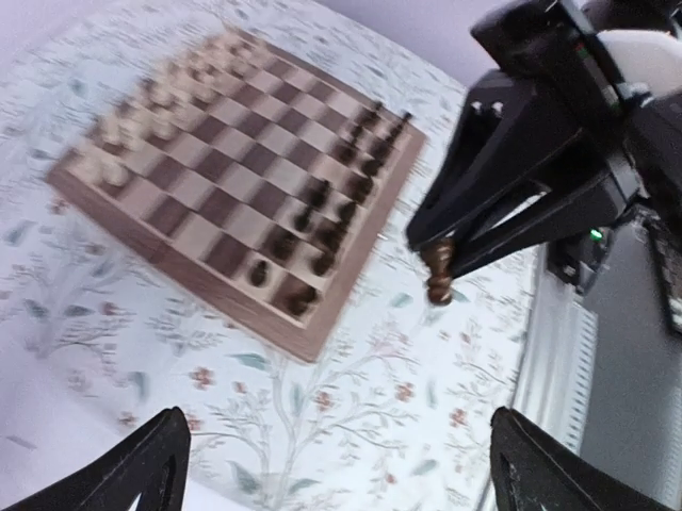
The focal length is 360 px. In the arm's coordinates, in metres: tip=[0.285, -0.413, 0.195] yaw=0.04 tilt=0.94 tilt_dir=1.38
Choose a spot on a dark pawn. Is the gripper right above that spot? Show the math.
Dark pawn: at (259, 272)
Spot straight below the gripper: (265, 420)
Offset right in the picture ≈ -0.013 m
Offset up in the picture ≈ 0.116 m
Picture right, in the arm's axes = (cos(yaw), sin(yaw)) = (cos(0.04), sin(0.04)) = (0.999, 0.040)
Picture up, in the arm's axes = (-sin(yaw), cos(yaw)) = (-0.040, 0.999)
Move = offset right × picture right + offset up × picture up = -0.013 × (0.999, 0.040) + 0.116 × (-0.040, 0.999) = (-0.018, 0.115) m
New position = tip + move = (0.285, -0.413) + (-0.018, 0.115) = (0.267, -0.298) m
Length of the move = √((-0.018)² + 0.115²) = 0.116 m
Lined up (within 0.02 m)? 0.116 ≥ 0.02, so no
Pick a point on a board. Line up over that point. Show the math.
Board: at (209, 196)
Spot straight below the gripper: (265, 420)
Offset right in the picture ≈ -0.063 m
Offset up in the picture ≈ 0.173 m
Picture right, in the arm's axes = (cos(yaw), sin(yaw)) = (cos(0.04), sin(0.04)) = (0.999, 0.040)
Picture up, in the arm's axes = (-sin(yaw), cos(yaw)) = (-0.040, 0.999)
Move = offset right × picture right + offset up × picture up = -0.063 × (0.999, 0.040) + 0.173 × (-0.040, 0.999) = (-0.070, 0.170) m
New position = tip + move = (0.285, -0.413) + (-0.070, 0.170) = (0.215, -0.243) m
Length of the move = √((-0.070)² + 0.170²) = 0.184 m
Lined up before moving (within 0.02 m)? 0.184 ≥ 0.02, so no
